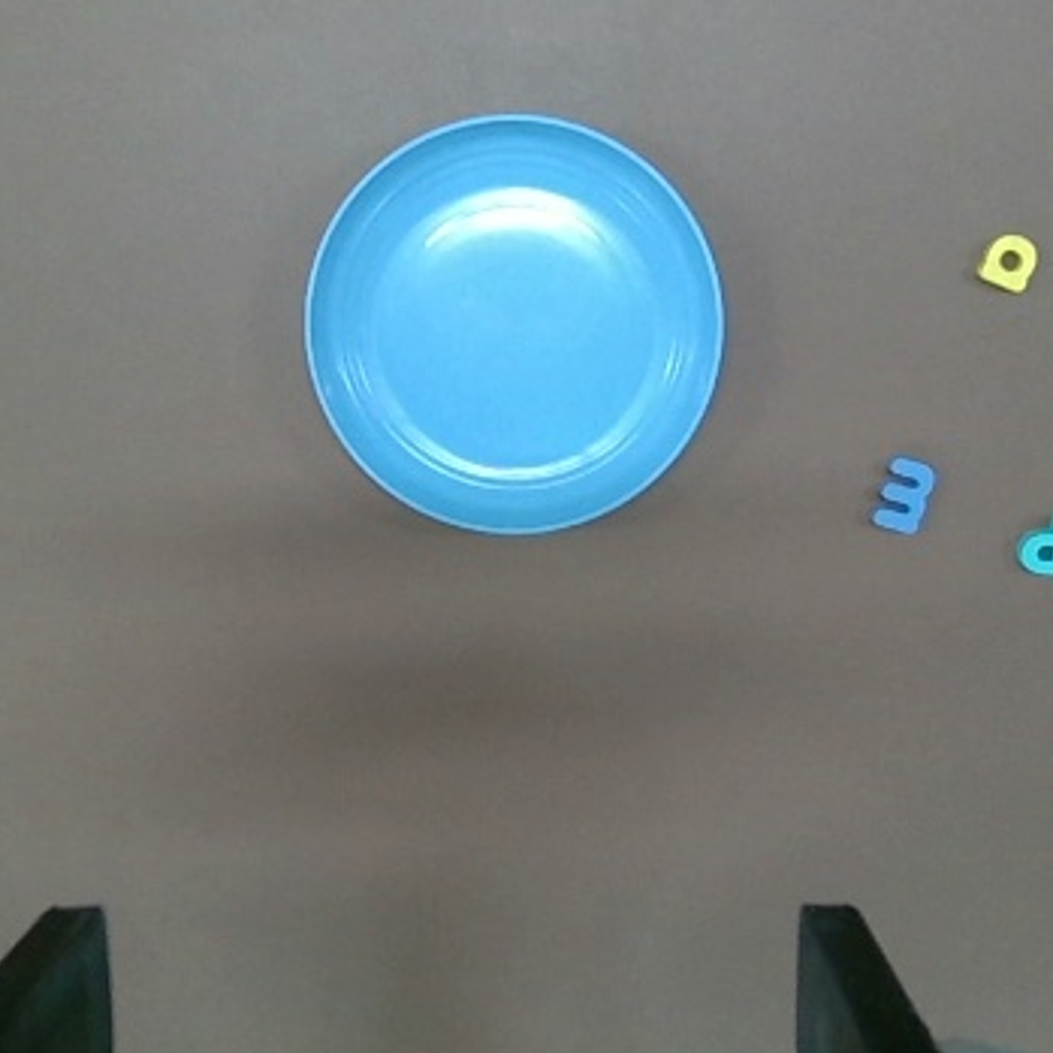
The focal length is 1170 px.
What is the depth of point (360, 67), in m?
0.552
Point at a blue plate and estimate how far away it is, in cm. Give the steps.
Pixel: (511, 288)
Edge pixels: (306, 324), (722, 324)
Size in pixels = 722 − 306 = 416 px
Physical size ≈ 19.8 cm
Distance = focal length × physical size ÷ size in pixels = 1170 × 19.8 ÷ 416 = 55.7 cm
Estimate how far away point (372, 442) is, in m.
0.571
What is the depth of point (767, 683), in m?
0.624
